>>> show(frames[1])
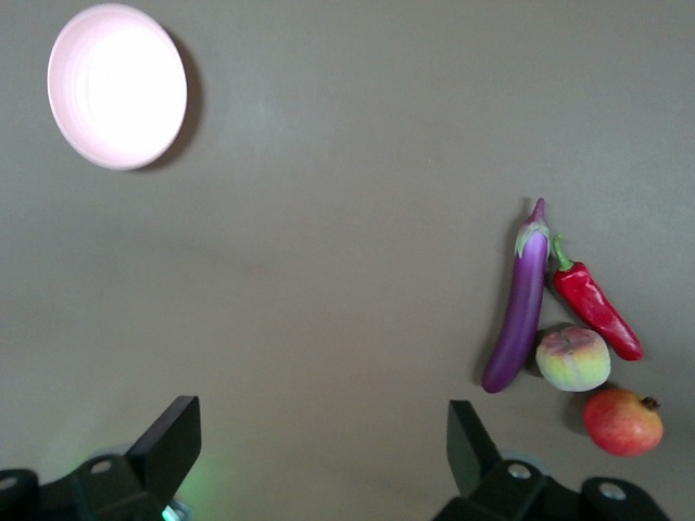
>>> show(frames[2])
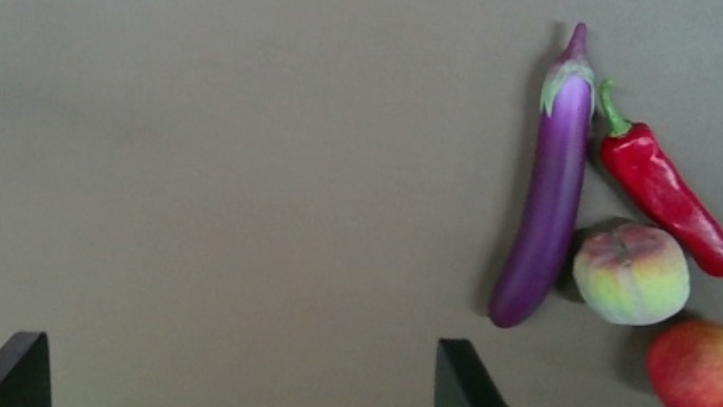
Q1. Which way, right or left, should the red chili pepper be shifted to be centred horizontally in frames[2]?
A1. Left.

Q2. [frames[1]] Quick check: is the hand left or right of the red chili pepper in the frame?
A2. Left.

